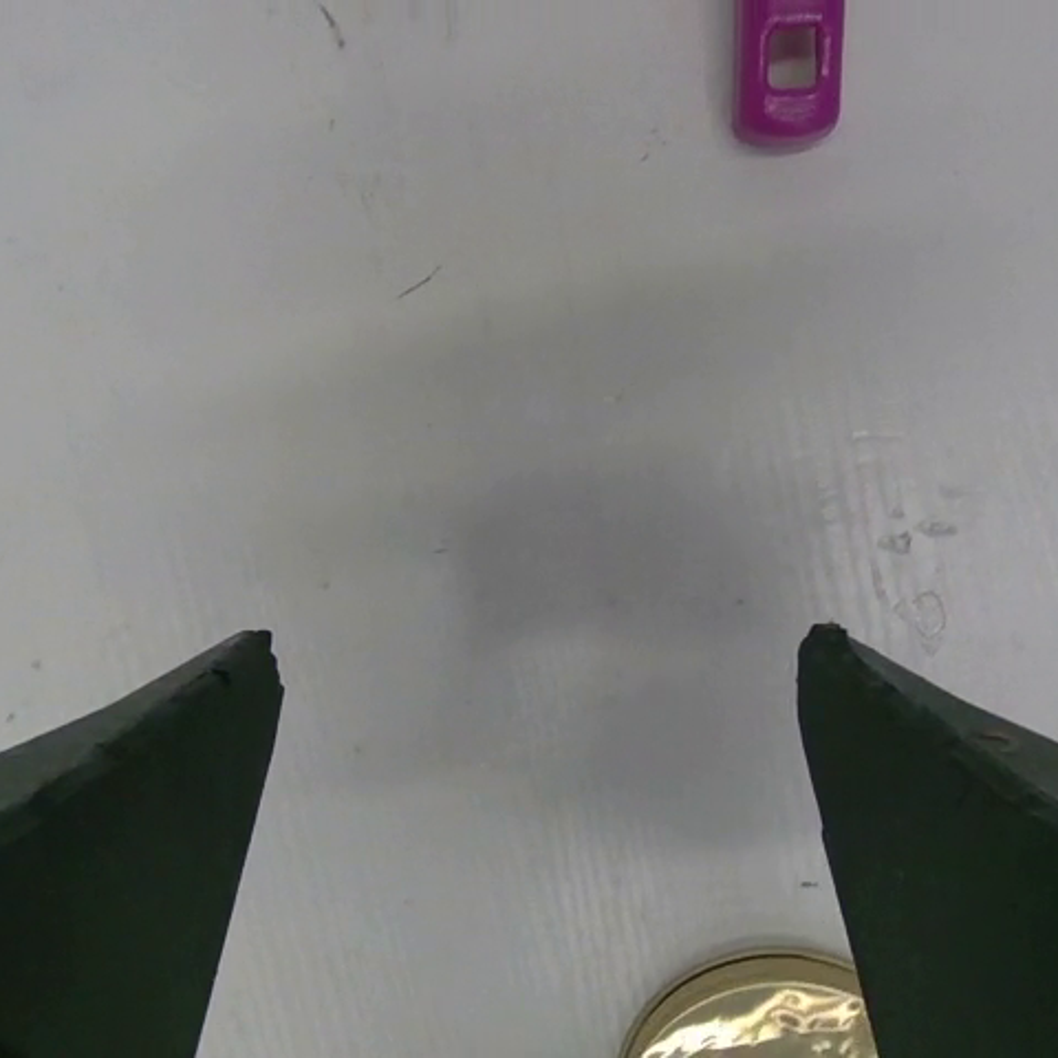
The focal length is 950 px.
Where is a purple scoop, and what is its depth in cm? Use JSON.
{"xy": [805, 56], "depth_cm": 20.6}
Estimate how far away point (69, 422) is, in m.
0.25
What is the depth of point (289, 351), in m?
0.24
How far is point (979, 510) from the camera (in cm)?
22.1
